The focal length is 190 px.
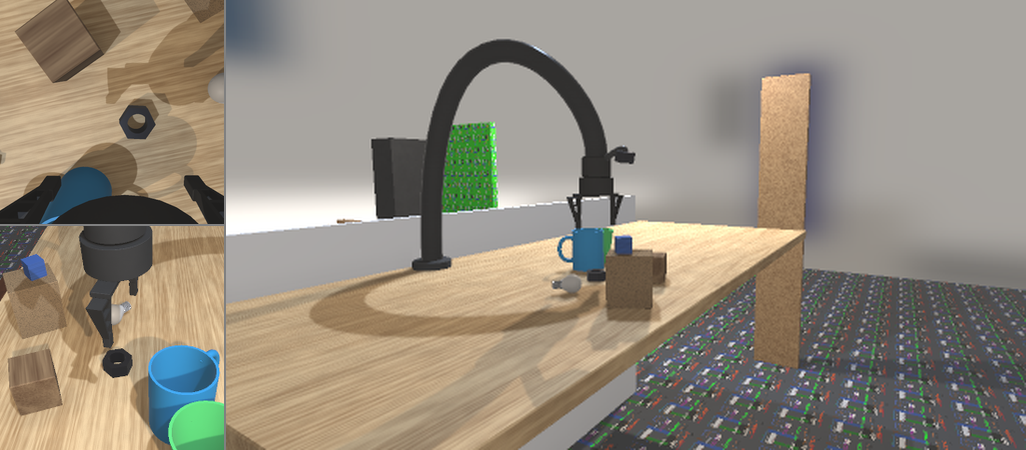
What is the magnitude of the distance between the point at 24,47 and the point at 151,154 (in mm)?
211

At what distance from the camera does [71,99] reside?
251mm

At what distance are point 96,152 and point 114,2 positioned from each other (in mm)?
188

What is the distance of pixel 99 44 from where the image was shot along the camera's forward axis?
0.237m

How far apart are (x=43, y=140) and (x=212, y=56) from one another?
0.242 meters

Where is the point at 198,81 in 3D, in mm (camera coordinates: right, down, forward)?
(110, -39, 243)

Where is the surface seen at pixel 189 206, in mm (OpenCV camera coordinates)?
(112, 136, 278)

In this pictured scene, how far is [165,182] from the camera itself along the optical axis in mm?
271

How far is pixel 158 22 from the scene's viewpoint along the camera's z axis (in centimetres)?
23.0

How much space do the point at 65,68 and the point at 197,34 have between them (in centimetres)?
16.2

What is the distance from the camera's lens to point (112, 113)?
25.4 centimetres

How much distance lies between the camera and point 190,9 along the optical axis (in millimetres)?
226

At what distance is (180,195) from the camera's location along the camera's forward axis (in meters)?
0.275

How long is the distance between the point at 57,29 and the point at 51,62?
31 millimetres

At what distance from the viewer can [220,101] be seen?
222 mm

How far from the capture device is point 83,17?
0.232 metres

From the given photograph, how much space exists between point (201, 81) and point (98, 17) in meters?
0.149

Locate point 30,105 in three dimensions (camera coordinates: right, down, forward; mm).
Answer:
(-104, -8, 255)
